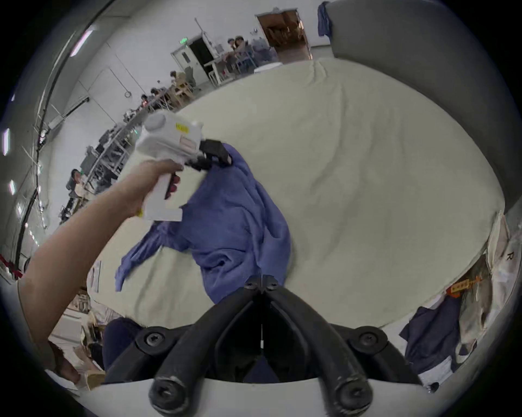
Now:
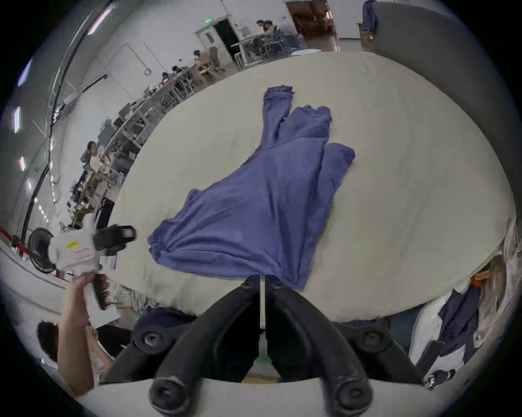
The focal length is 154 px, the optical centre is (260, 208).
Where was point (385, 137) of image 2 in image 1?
[305, 152]
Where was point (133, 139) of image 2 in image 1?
[112, 168]
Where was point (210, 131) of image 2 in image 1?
hidden
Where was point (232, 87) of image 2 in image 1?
[190, 115]
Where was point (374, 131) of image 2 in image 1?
[293, 149]
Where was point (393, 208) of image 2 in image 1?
[294, 236]
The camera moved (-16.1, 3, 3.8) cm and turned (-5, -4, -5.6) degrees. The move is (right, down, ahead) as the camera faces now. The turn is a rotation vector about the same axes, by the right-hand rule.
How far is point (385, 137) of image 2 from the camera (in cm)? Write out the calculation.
In image 1: (305, 152)
Lens distortion: too large to triangulate
Estimated depth ≈ 25.7 cm
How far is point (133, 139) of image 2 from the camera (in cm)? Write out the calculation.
In image 1: (112, 168)
Lens distortion: too large to triangulate
Estimated depth ≈ 118.4 cm
